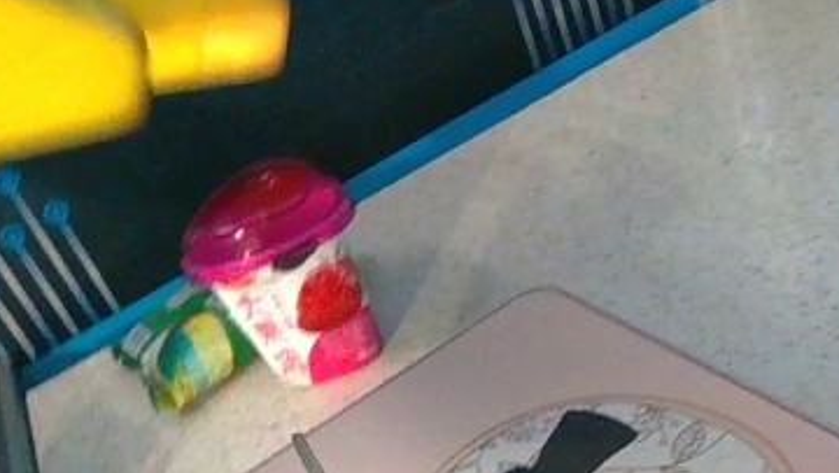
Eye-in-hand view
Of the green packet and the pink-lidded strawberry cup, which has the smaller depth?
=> The pink-lidded strawberry cup
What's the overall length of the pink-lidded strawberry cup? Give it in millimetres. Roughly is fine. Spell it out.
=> One hundred twenty-nine millimetres
